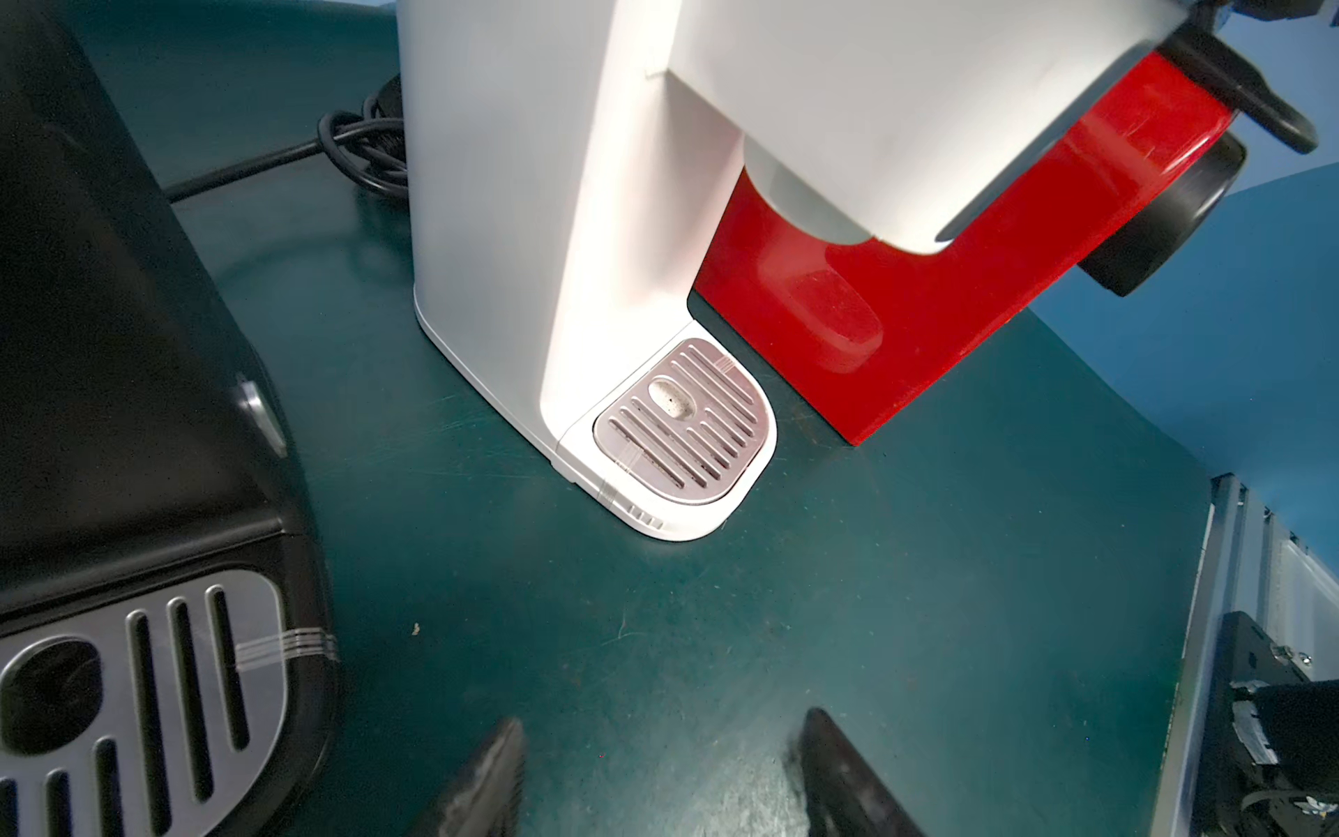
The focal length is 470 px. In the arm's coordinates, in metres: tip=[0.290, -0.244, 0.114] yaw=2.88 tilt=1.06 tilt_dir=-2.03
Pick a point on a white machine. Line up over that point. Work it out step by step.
White machine: pixel (583, 111)
Going straight down, the gripper lands at: (574, 715)
Offset right in the image ≈ -0.034 m
Offset up in the image ≈ 0.123 m
Image right, in the arm's axes = (cos(yaw), sin(yaw)) = (cos(2.88), sin(2.88)) = (-0.966, 0.259)
Image up, in the arm's axes = (-sin(yaw), cos(yaw)) = (-0.259, -0.966)
Move = offset right * image right + offset up * image up = -0.034 * (-0.966, 0.259) + 0.123 * (-0.259, -0.966) = (0.001, -0.128) m
Target = tip + move = (0.290, -0.244) + (0.001, -0.128) = (0.291, -0.372) m
Length of the move = sqrt(0.001^2 + (-0.128)^2) = 0.128 m
Lined up already (within 0.02 m)? 0.128 >= 0.02, so no
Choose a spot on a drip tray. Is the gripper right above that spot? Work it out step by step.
Drip tray: pixel (681, 431)
Going straight down, the gripper lands at: (574, 715)
Offset right in the image ≈ 0.036 m
Offset up in the image ≈ 0.111 m
Image right, in the arm's axes = (cos(yaw), sin(yaw)) = (cos(2.88), sin(2.88)) = (-0.966, 0.259)
Image up, in the arm's axes = (-sin(yaw), cos(yaw)) = (-0.259, -0.966)
Move = offset right * image right + offset up * image up = 0.036 * (-0.966, 0.259) + 0.111 * (-0.259, -0.966) = (-0.064, -0.098) m
Target = tip + move = (0.290, -0.244) + (-0.064, -0.098) = (0.226, -0.342) m
Length of the move = sqrt((-0.064)^2 + (-0.098)^2) = 0.117 m
Lined up (within 0.02 m)? 0.117 >= 0.02, so no
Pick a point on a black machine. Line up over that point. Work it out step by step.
Black machine: pixel (169, 681)
Going straight down, the gripper lands at: (574, 715)
Offset right in the image ≈ -0.119 m
Offset up in the image ≈ 0.005 m
Image right, in the arm's axes = (cos(yaw), sin(yaw)) = (cos(2.88), sin(2.88)) = (-0.966, 0.259)
Image up, in the arm's axes = (-sin(yaw), cos(yaw)) = (-0.259, -0.966)
Move = offset right * image right + offset up * image up = -0.119 * (-0.966, 0.259) + 0.005 * (-0.259, -0.966) = (0.114, -0.036) m
Target = tip + move = (0.290, -0.244) + (0.114, -0.036) = (0.404, -0.280) m
Length of the move = sqrt(0.114^2 + (-0.036)^2) = 0.120 m
Lined up already (within 0.02 m)? 0.120 >= 0.02, so no
